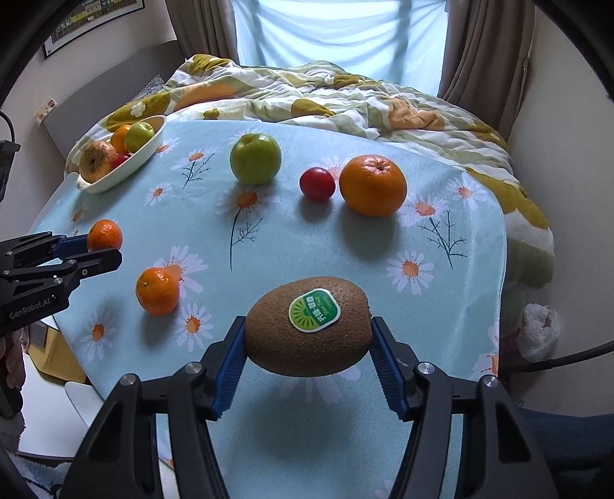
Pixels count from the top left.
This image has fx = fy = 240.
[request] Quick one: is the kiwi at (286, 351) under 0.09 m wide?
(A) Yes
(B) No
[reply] (A)
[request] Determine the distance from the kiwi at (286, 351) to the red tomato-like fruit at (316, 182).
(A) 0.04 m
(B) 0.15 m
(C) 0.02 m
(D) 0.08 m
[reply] (B)
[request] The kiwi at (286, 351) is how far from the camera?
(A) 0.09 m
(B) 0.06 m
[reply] (A)
